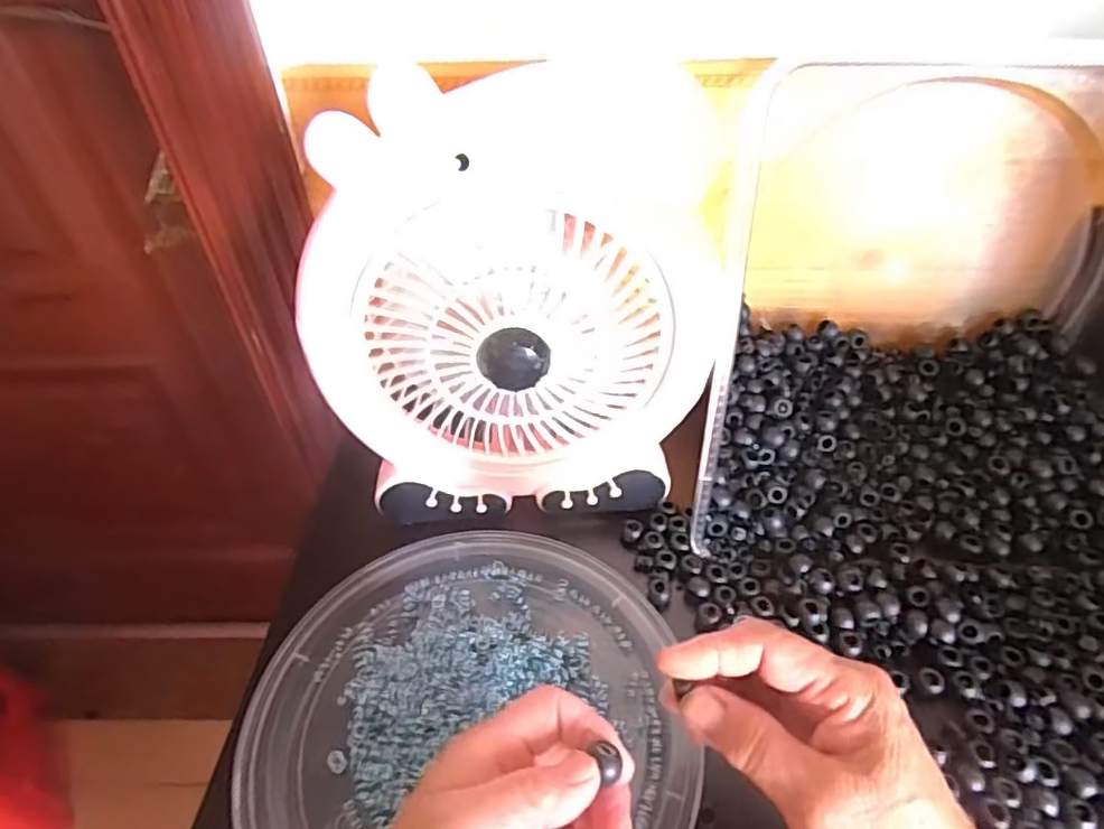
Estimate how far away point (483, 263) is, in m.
0.359
